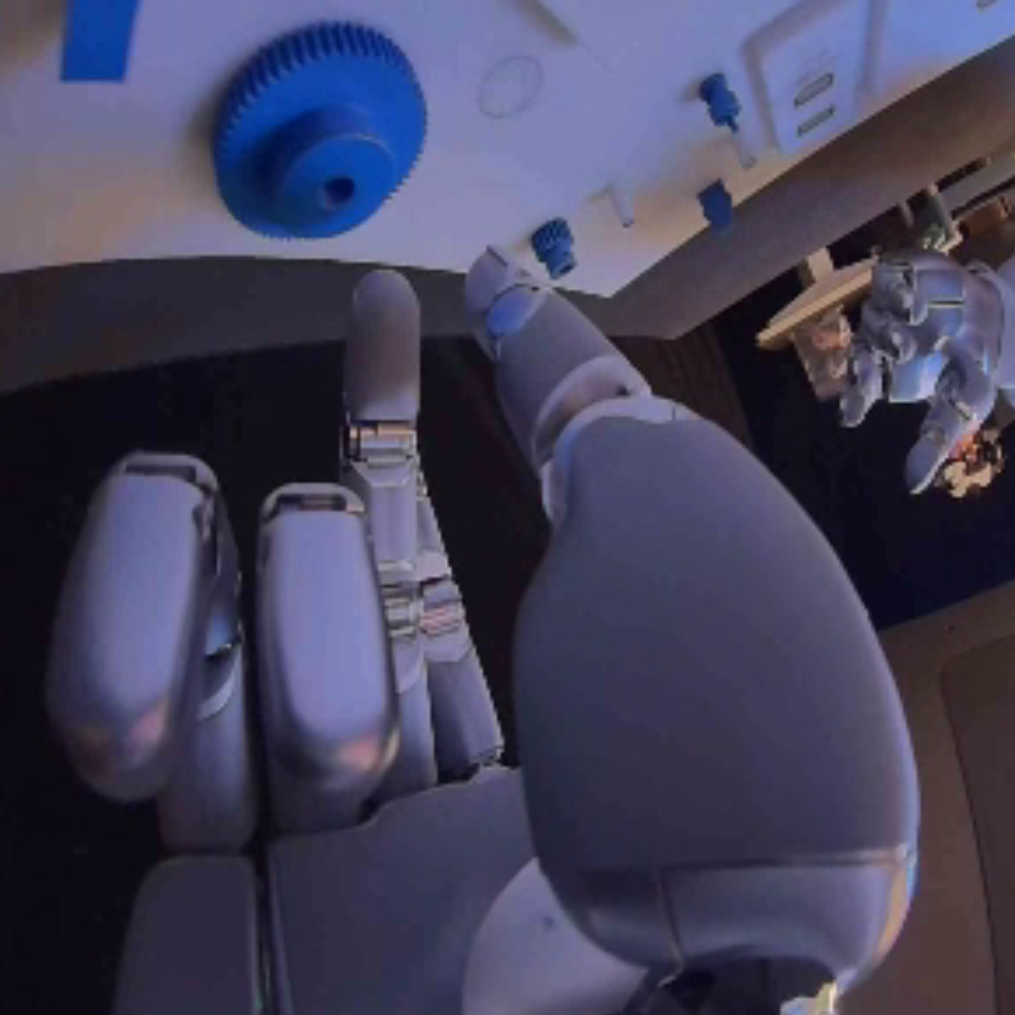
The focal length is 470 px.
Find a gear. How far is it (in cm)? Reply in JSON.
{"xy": [316, 131], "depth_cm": 9.7}
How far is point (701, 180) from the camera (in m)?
0.248
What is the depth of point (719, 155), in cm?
22.7
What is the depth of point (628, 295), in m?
0.425
